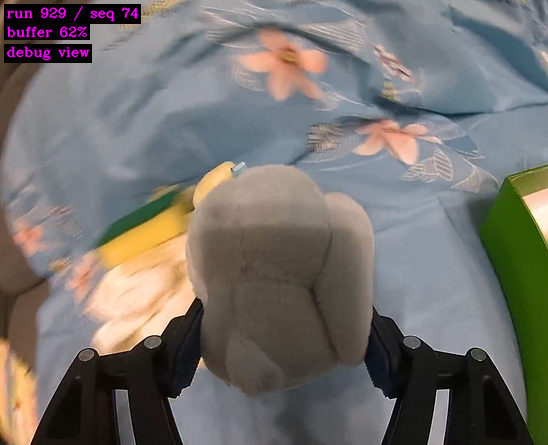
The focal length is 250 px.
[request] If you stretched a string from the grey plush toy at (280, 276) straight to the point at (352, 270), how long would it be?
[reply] 26 millimeters
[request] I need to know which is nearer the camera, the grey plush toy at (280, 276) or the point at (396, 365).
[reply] the point at (396, 365)
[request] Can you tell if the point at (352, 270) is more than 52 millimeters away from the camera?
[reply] yep
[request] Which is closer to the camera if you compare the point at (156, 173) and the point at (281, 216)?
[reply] the point at (281, 216)
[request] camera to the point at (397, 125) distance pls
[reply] 251 millimeters
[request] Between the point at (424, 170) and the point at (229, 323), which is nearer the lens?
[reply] the point at (229, 323)
